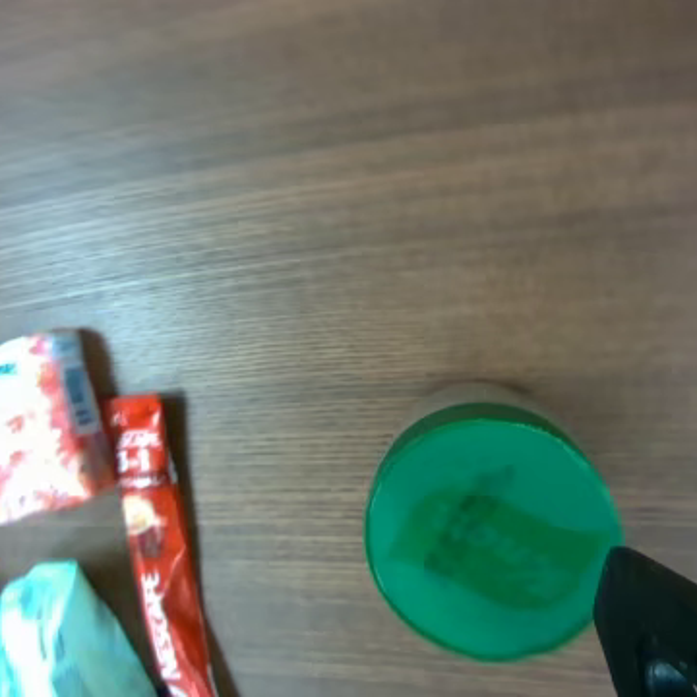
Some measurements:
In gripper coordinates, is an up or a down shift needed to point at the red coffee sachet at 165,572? down
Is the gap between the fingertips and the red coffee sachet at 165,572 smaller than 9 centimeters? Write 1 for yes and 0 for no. 0
